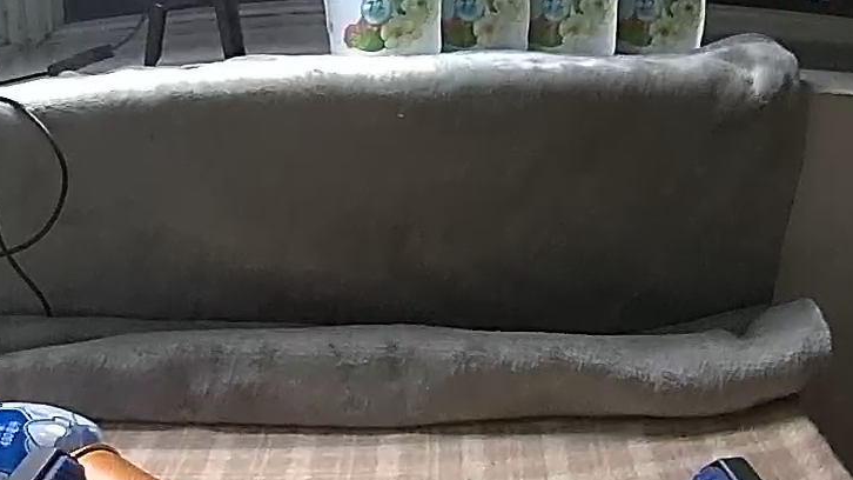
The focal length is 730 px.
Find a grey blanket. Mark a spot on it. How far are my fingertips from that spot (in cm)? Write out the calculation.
Where the fingertips would meet: at (388, 452), depth ≈ 12.9 cm
Grey blanket: at (114, 372), depth ≈ 40.4 cm
Forward = object depth − fingertip depth = 40.4 − 12.9 = 27.5 cm
Right of the fingertips ≈ -15.9 cm
Down from the fingertips ≈ 3.4 cm
Straight-line distance = √(forward² + right² + down²) = √(27.5² + (-15.9)² + 3.4²) = 31.9 cm
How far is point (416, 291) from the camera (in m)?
0.430
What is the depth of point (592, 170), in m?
0.403
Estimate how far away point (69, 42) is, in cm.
108.4
